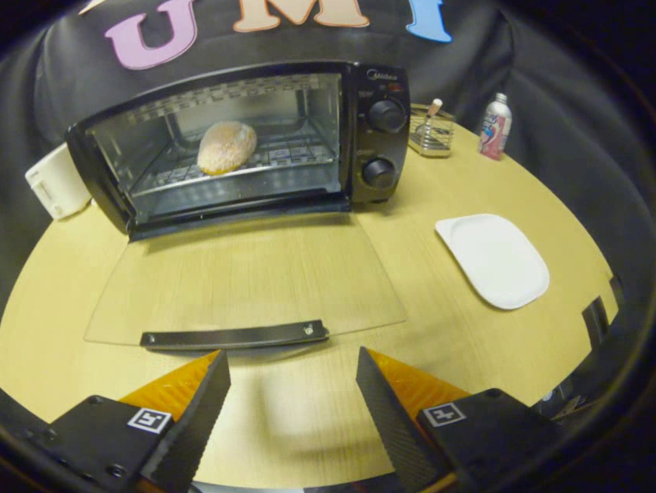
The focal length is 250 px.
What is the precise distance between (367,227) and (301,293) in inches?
5.01

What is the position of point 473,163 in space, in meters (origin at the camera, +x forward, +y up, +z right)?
(0.461, 0.206, 0.320)

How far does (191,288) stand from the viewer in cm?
24.2

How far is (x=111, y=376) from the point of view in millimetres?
157

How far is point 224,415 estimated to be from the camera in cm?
15.3

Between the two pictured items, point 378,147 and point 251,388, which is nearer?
point 251,388

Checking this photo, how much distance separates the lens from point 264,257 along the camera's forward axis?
27.2 centimetres

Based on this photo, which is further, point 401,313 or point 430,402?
point 401,313

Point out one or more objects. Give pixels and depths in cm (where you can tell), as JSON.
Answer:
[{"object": "wire rack", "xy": [289, 159]}, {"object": "small clear container", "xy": [432, 132]}, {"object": "black handle", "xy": [234, 336], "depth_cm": 18.6}, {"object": "round wooden table", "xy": [289, 419], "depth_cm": 15.6}, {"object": "pink-and-white bottle", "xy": [495, 127]}, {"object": "round tan bun", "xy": [227, 146]}]

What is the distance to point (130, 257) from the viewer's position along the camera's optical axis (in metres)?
0.269

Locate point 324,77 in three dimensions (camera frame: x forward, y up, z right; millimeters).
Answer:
(188, 182, 4)

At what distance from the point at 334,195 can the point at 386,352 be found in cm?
19.9

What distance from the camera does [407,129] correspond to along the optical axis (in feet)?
0.772

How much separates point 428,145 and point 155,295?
20.75 inches

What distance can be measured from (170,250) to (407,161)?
0.432 metres

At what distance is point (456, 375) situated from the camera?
18.2 centimetres

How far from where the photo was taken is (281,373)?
185 mm

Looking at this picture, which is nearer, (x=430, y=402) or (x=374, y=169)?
(x=430, y=402)
